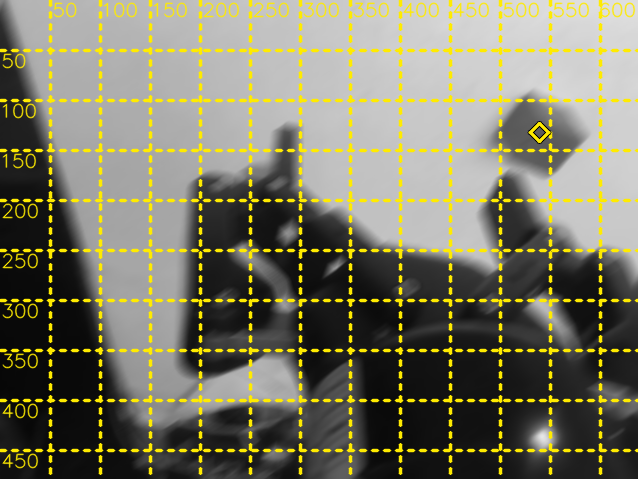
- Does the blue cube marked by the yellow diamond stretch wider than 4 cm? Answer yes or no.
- yes
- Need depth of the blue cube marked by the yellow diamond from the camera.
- Its depth is about 54.7 cm.
